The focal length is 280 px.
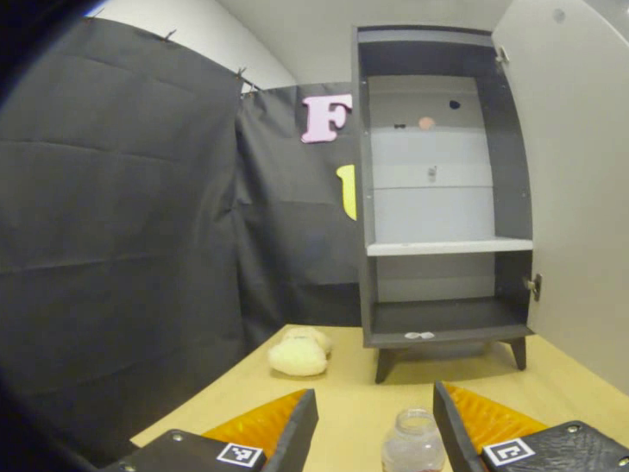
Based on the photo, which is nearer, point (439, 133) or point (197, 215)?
point (439, 133)

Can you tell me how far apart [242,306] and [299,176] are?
0.760 metres

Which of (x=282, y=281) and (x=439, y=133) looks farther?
(x=282, y=281)

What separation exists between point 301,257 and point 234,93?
112.7cm

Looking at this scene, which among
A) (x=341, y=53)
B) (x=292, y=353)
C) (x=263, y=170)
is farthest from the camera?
(x=341, y=53)

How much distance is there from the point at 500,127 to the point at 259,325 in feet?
4.340

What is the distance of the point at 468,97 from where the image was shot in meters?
0.695

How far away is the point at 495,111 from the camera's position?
0.567 metres

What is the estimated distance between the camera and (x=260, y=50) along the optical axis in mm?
2112

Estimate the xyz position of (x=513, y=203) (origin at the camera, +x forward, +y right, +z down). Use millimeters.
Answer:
(537, 476, -97)

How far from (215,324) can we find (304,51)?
297.7cm

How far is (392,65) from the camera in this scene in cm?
68.0

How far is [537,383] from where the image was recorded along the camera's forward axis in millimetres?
363

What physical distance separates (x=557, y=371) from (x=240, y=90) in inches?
77.55

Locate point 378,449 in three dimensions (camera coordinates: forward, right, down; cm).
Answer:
(31.8, 8.3, 40.1)

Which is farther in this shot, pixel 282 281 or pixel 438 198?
pixel 282 281

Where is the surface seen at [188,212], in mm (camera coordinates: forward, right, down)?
(1086, -539, -113)

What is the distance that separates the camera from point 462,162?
71.9 cm

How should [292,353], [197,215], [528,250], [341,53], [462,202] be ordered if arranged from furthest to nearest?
[341,53], [197,215], [462,202], [292,353], [528,250]

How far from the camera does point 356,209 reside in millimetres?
527

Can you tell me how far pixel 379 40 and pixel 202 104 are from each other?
0.951 m

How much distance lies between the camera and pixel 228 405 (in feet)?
1.604

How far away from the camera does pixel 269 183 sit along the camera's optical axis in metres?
1.306
